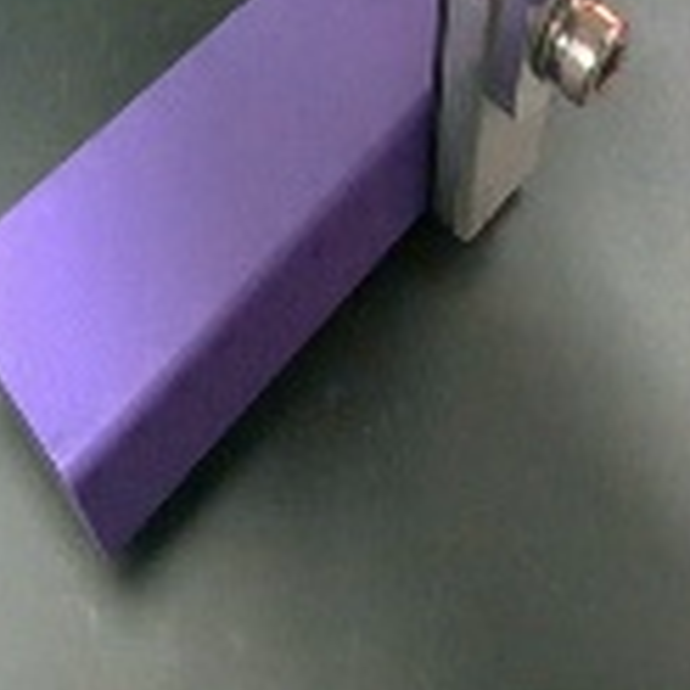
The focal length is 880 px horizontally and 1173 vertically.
Pixel (440, 182) or pixel (64, 350), which one's closer? The nearer one is pixel (64, 350).
In this picture, how far from the camera is pixel (350, 445)? About 13.1 centimetres.
Pixel (417, 272) is how far from the camera? Looks like 14.3 centimetres.
Pixel (608, 232) is less than 9 centimetres from camera, true? True or false? false
Can you tell how far pixel (670, 485) is from the camera? Estimated at 12.7 centimetres.
dist pixel (670, 485) to pixel (608, 232)? Approximately 3.5 centimetres.
If I drew a straight line from pixel (417, 272) to pixel (350, 445), how long would it be? They're about 2.6 centimetres apart.
I'd like the distance from the camera to pixel (625, 131). It's 15.4 centimetres away.
